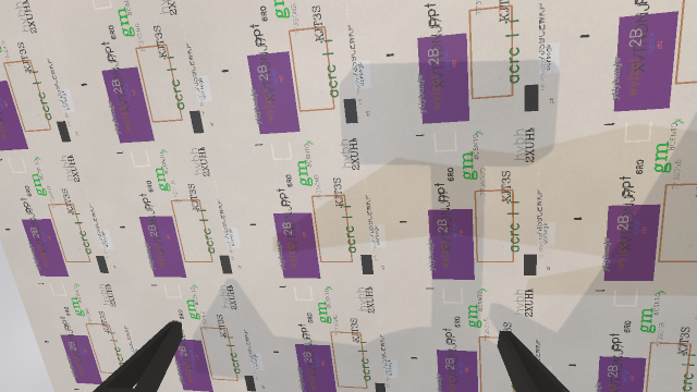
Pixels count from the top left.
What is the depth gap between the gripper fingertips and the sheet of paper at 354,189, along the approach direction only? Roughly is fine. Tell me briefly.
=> The approach-axis offset between the TCP and the sheet of paper at 354,189 is 0.03 m.
